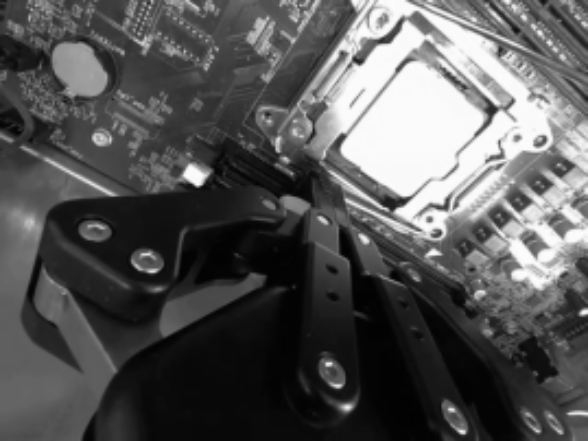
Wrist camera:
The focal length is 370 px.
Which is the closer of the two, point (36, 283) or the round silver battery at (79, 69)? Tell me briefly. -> Point (36, 283) is nearer the lens.
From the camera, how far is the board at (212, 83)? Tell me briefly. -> 139 mm, roughly.
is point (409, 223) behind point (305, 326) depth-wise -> yes
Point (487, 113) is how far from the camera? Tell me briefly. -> That's 137 mm.
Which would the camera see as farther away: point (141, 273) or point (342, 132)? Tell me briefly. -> It's point (342, 132).
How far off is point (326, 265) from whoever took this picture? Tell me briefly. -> Point (326, 265) sits about 95 mm away.
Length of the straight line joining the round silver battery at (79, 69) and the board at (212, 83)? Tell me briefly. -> Close to 48 mm.
